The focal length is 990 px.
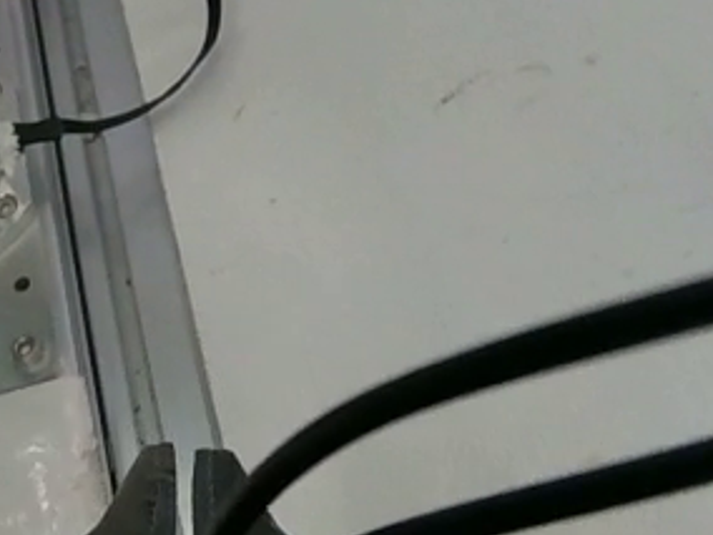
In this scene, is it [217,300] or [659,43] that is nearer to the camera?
[217,300]

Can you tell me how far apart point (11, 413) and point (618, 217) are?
0.221 m

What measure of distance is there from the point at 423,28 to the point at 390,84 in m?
0.030

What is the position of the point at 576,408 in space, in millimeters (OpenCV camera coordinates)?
(68, 45, 327)

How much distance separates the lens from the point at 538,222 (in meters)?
0.362

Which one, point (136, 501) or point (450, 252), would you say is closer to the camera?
point (136, 501)

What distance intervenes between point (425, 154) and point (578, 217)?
60 millimetres

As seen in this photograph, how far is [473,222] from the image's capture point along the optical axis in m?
0.363

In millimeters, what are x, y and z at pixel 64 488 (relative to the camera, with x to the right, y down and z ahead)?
(-96, 73, 311)

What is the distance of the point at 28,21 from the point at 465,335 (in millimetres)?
230

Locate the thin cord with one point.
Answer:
(633,330)

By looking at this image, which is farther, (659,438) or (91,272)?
(91,272)

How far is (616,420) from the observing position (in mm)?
324

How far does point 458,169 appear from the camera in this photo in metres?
0.375

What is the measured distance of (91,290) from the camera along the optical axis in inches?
14.03

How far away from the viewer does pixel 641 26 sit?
40.4cm

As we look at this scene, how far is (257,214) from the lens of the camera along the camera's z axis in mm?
369

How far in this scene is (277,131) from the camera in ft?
1.273
